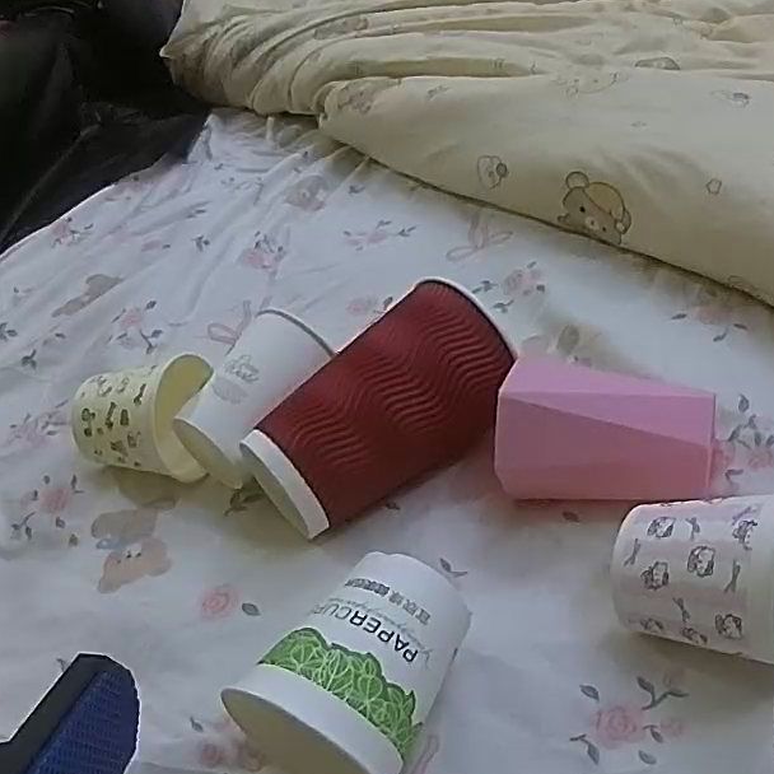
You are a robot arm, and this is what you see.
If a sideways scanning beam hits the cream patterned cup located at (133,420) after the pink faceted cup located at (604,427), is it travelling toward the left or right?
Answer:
left
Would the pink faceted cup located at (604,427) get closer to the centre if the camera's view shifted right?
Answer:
yes
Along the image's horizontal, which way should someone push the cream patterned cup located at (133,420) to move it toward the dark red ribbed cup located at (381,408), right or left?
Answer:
right
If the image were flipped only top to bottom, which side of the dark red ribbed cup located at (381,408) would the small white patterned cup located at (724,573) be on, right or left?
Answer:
right
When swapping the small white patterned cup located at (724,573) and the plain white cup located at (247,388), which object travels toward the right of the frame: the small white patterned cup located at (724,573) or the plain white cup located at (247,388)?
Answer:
the plain white cup
